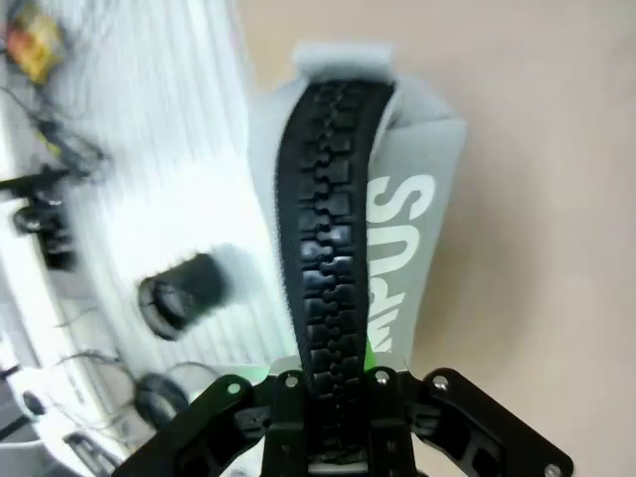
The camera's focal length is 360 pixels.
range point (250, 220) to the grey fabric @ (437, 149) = 13.0 inches
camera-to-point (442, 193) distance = 5.4 inches
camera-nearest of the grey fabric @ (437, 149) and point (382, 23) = the grey fabric @ (437, 149)
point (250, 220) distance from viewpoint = 17.1 inches
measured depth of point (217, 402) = 3.8 inches
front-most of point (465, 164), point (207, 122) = point (465, 164)
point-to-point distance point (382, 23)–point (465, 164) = 4.0 inches
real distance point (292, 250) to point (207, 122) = 15.1 inches
